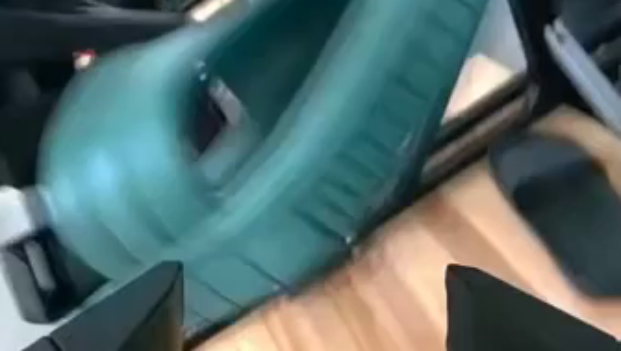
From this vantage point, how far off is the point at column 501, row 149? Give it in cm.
about 72.3 centimeters
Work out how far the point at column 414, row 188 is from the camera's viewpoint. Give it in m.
about 0.767 meters
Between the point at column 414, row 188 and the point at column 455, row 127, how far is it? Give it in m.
about 0.109 meters
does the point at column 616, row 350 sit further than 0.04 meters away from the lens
yes
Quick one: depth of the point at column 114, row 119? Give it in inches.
about 6.4 inches
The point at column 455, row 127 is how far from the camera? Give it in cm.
about 81.0 centimeters
